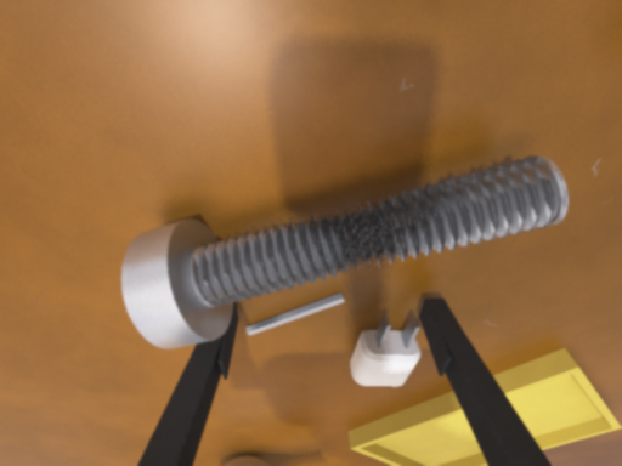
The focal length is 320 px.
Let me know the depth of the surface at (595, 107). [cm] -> 9.2 cm.
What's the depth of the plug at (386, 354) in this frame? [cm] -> 14.2 cm.
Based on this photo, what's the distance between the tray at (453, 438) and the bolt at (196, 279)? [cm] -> 24.6 cm.
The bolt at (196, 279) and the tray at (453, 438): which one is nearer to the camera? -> The bolt.
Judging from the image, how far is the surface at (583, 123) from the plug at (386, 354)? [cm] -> 10.9 cm.
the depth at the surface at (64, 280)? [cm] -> 12.5 cm.
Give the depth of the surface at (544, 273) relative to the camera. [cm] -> 13.5 cm.
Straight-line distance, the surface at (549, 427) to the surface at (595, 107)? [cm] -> 24.6 cm.
